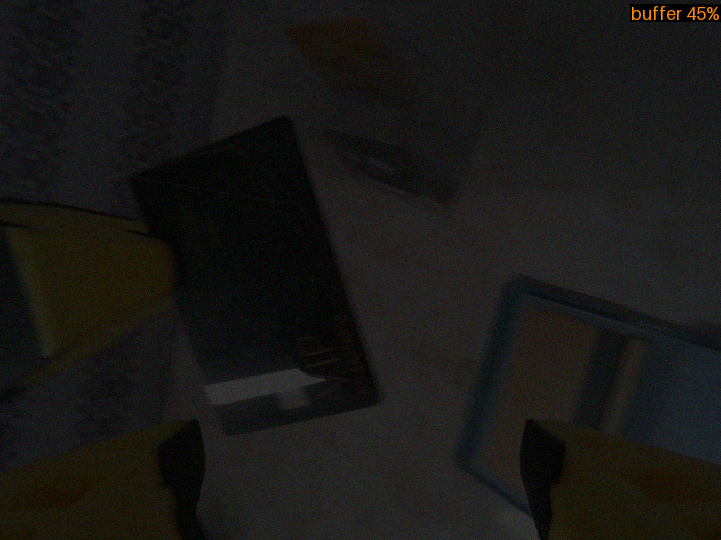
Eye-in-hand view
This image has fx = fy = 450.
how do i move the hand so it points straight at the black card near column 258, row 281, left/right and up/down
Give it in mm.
left by 30, then up by 15

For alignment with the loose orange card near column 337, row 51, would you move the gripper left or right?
left

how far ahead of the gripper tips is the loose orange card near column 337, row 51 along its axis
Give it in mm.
198

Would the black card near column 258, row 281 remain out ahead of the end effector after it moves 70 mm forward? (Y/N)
N

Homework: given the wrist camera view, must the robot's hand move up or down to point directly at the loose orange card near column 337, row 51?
up

